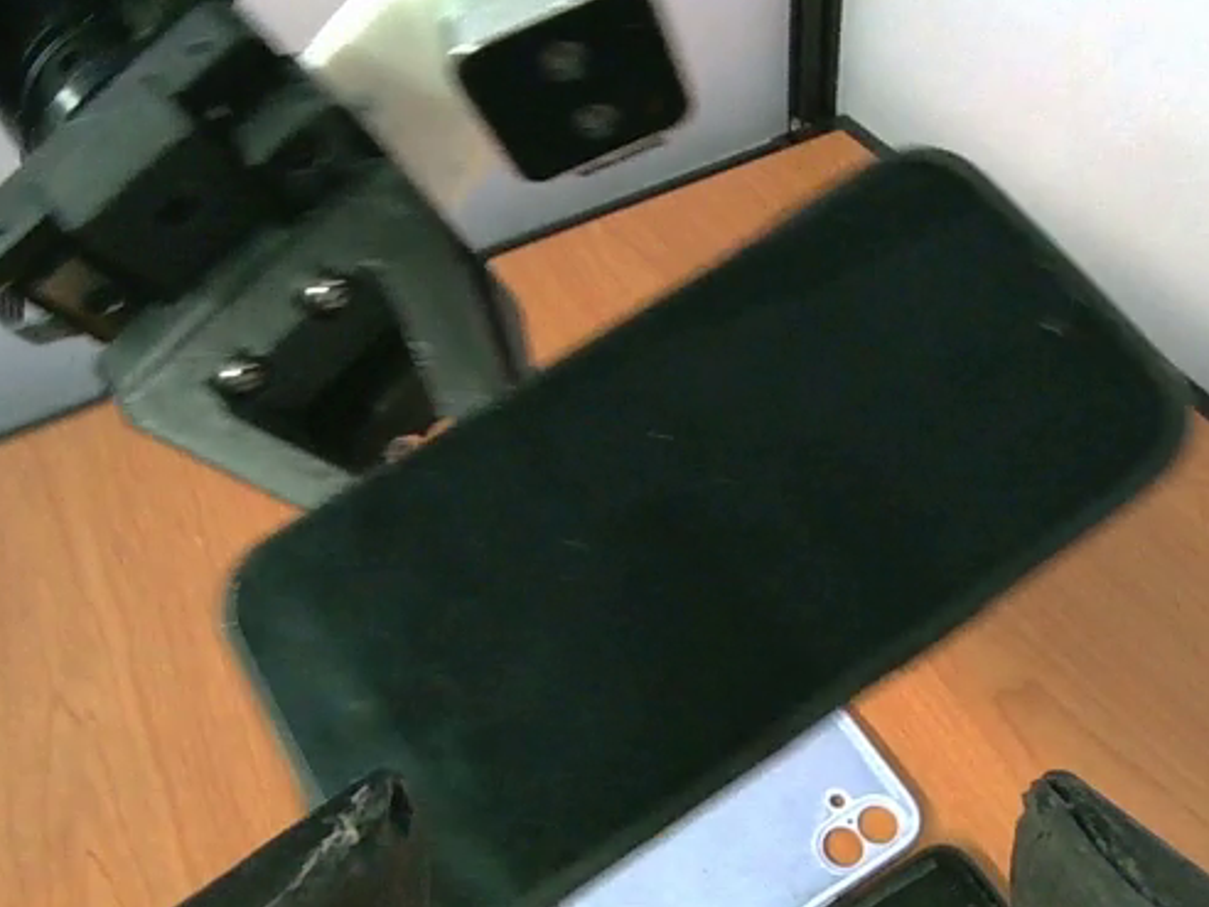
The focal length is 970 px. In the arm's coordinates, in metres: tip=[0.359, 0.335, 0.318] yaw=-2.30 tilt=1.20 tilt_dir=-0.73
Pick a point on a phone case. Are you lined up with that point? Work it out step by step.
Phone case: pixel (755, 863)
Where the gripper would land if lowered straight down: below the picture
Error right in the picture ≈ 0.014 m
Error up in the picture ≈ 0.098 m
Picture right, in the arm's axes = (cos(yaw), sin(yaw)) = (cos(-2.30), sin(-2.30)) = (-0.666, -0.746)
Picture up, in the arm's axes = (-sin(yaw), cos(yaw)) = (0.746, -0.666)
Move = error right × picture right + error up × picture up = 0.014 × (-0.666, -0.746) + 0.098 × (0.746, -0.666) = (0.064, -0.076) m
New position = tip + move = (0.359, 0.335) + (0.064, -0.076) = (0.423, 0.259) m
Distance to move = √(0.064² + (-0.076)²) = 0.099 m
Lined up (within 0.02 m)? 0.099 ≥ 0.02, so no
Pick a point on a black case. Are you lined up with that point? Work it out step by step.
Black case: pixel (568, 618)
Where the gripper would land if lowered straight down: below the picture
Error right in the picture ≈ -0.024 m
Error up in the picture ≈ 0.045 m
Picture right, in the arm's axes = (cos(yaw), sin(yaw)) = (cos(-2.30), sin(-2.30)) = (-0.666, -0.746)
Picture up, in the arm's axes = (-sin(yaw), cos(yaw)) = (0.746, -0.666)
Move = error right × picture right + error up × picture up = -0.024 × (-0.666, -0.746) + 0.045 × (0.746, -0.666) = (0.050, -0.012) m
New position = tip + move = (0.359, 0.335) + (0.050, -0.012) = (0.409, 0.323) m
Distance to move = √(0.050² + (-0.012)²) = 0.051 m
Lined up (within 0.02 m)? 0.051 ≥ 0.02, so no
